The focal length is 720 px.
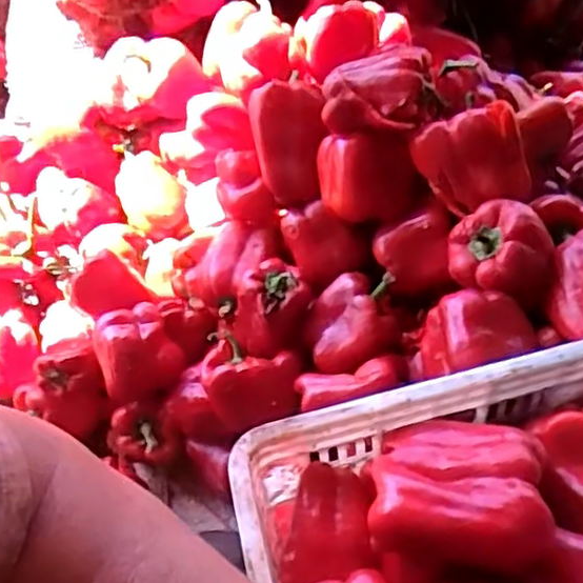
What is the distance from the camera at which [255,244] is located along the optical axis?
0.791m

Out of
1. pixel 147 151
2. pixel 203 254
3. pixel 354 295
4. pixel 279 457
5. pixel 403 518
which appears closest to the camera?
pixel 403 518

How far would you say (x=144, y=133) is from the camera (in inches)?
37.53

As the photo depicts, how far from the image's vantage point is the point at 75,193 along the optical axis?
0.970 metres

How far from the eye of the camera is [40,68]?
3.886 feet

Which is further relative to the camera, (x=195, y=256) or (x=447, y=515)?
(x=195, y=256)

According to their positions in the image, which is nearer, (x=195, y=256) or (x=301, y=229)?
(x=301, y=229)

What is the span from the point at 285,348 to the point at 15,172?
0.522m

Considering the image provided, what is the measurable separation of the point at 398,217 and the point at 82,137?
0.492m

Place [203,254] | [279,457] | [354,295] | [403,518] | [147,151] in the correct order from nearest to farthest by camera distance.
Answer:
[403,518] < [279,457] < [354,295] < [203,254] < [147,151]

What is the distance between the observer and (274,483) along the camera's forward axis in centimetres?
62.1

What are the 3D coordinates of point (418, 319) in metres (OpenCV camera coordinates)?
(0.125, 0.028, 0.705)

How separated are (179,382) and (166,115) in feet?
1.189

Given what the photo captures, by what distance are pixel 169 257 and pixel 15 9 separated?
523 mm

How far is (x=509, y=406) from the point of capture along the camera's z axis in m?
0.638

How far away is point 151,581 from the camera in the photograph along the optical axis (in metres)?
0.281

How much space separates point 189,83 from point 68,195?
0.740ft

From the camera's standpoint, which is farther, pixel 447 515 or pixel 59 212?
pixel 59 212

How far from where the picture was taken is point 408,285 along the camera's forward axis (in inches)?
27.85

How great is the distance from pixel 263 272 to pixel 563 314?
0.306m

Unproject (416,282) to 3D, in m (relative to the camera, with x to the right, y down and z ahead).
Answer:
(0.123, -0.009, 0.705)

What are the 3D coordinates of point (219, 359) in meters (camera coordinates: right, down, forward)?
(-0.078, 0.074, 0.776)

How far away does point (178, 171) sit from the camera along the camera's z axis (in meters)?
0.944
